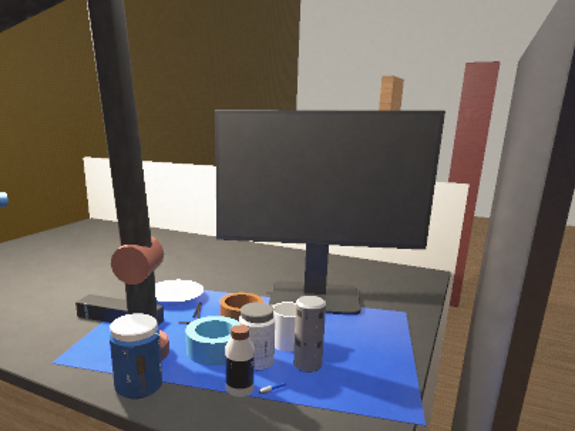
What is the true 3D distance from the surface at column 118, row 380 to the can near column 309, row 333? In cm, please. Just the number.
33.3
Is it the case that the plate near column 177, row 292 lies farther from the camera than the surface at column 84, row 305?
yep
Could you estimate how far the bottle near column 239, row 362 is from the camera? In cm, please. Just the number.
70.7
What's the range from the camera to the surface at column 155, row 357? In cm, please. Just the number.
70.3
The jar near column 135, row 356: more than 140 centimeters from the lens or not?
nope
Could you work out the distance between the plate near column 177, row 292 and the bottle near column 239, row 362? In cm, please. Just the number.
47.0
